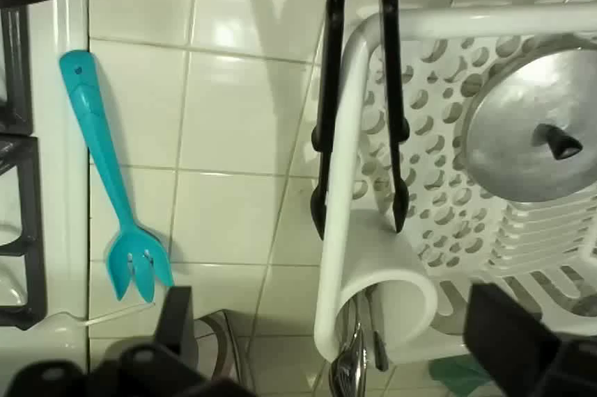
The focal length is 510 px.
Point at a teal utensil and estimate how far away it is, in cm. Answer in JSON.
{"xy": [136, 258], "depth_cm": 53.7}
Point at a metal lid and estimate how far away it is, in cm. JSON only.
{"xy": [556, 112], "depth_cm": 47.0}
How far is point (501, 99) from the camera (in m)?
0.468
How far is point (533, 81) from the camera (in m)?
0.457
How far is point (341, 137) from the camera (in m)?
0.376
